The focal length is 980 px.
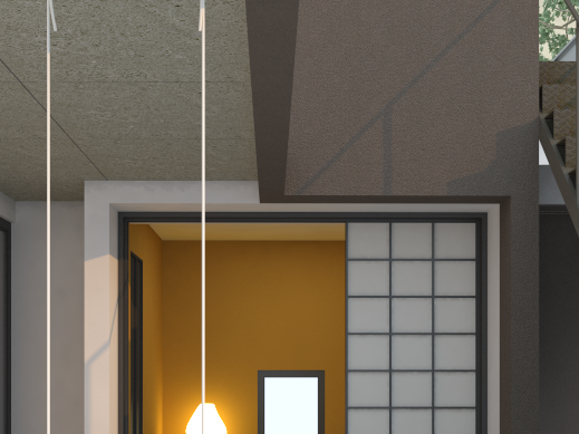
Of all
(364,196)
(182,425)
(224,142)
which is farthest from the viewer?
(182,425)

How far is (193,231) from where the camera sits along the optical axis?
9.04 meters

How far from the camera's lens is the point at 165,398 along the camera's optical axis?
9.43 meters

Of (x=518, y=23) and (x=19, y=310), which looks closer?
(x=518, y=23)

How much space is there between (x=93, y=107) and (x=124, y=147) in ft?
2.80

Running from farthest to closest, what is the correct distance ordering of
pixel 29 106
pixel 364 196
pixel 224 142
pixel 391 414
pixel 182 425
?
pixel 182 425
pixel 391 414
pixel 364 196
pixel 224 142
pixel 29 106

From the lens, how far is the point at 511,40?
639 cm

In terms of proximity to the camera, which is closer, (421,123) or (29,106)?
(29,106)

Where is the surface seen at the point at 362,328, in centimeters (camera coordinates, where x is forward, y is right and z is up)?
(688, 51, -78)

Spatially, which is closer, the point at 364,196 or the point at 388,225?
the point at 364,196

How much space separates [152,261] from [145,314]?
677 mm

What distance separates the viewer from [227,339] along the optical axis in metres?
9.52

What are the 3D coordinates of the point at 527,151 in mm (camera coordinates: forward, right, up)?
(6288, 1483, 402)

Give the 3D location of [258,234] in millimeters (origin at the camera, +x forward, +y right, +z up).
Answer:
(9275, -292, -171)

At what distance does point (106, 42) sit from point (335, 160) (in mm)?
2654

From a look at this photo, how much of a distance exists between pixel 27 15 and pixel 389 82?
321cm

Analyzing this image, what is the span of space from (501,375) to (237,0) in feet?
12.3

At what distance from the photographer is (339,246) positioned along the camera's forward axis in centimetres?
968

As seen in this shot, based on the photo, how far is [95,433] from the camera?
6.28m

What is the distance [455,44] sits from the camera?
251 inches

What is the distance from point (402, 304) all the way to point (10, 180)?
2.77 meters

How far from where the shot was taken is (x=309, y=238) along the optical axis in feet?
31.2

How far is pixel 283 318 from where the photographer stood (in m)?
9.57
